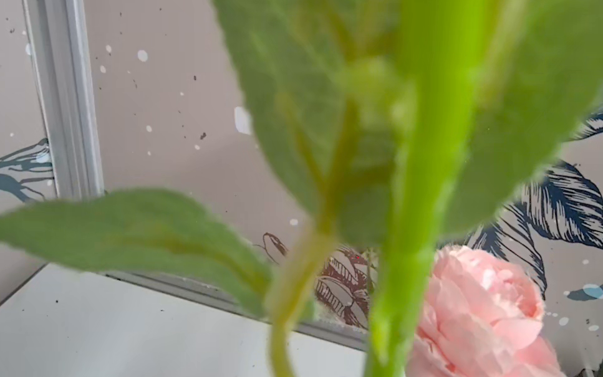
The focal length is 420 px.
[request] Determine whether the spot at column 594, row 329 or the spot at column 110, row 169 is closer to the camera. Tell me briefly.
[reply] It's the spot at column 594, row 329.
[request] Tell me the distance from the viewpoint to the spot at column 85, row 52. Tell me briefly.
[reply] It's about 52.6 centimetres away.
[request] Distance from the spot at column 52, row 66 to the spot at column 594, row 329? Tell me briefly.
[reply] About 72.8 centimetres apart.
[request] depth of the spot at column 52, row 66
Tell me briefly.
[reply] That's 52.2 centimetres.
[request] Distance, the spot at column 206, row 156 to the spot at column 85, row 52? Tell me briefly.
[reply] The distance is about 17.6 centimetres.
[request] the depth at the spot at column 206, row 156? Tell me briefly.
[reply] Somewhere near 54.5 centimetres.
[request] What's the camera's distance to the spot at column 192, row 143? Tell me briefly.
[reply] It's about 54.2 centimetres away.
[request] The spot at column 163, row 141 is how far from the camera? Tell me briefly.
[reply] 55.6 centimetres from the camera.
